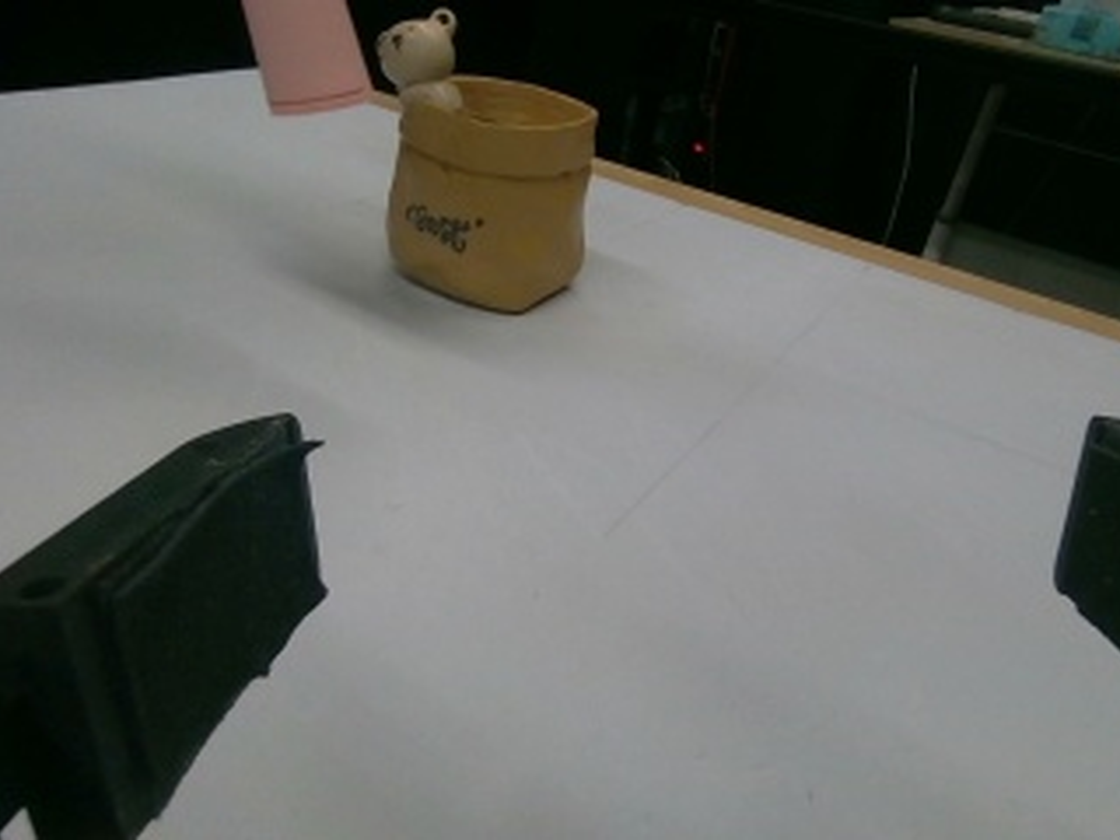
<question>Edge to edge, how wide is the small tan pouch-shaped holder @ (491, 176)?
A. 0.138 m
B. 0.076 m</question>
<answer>B.</answer>
